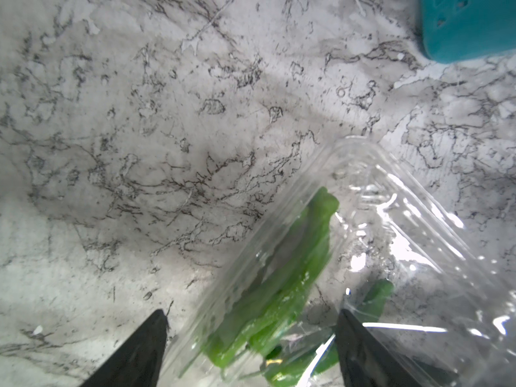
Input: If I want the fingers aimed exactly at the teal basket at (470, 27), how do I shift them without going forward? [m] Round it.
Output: 0.12 m right, 0.11 m up
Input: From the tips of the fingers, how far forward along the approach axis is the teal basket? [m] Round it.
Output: ~0.08 m
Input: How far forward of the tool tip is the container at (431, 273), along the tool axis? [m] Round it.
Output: ~0.06 m
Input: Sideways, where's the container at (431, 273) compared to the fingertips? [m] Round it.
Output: 0.14 m right
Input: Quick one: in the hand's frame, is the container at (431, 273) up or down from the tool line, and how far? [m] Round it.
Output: 0.04 m down
